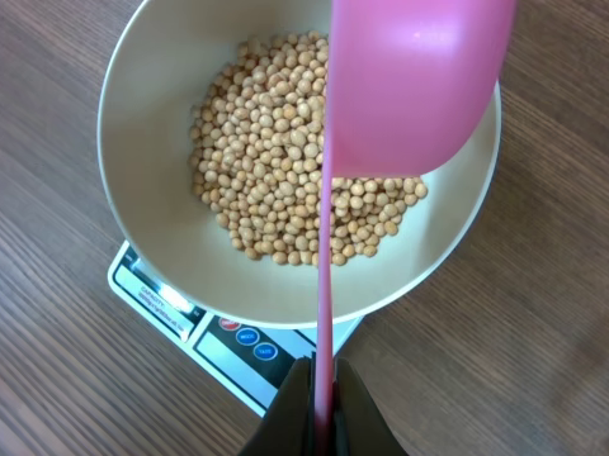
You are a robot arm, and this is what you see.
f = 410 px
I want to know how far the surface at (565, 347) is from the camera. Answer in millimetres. 234mm
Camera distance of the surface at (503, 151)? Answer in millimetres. 244mm
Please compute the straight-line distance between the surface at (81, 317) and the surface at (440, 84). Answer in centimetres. 29.6cm
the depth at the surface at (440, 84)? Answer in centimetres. 9.8cm
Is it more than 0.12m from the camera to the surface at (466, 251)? yep
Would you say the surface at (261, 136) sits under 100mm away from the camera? nope
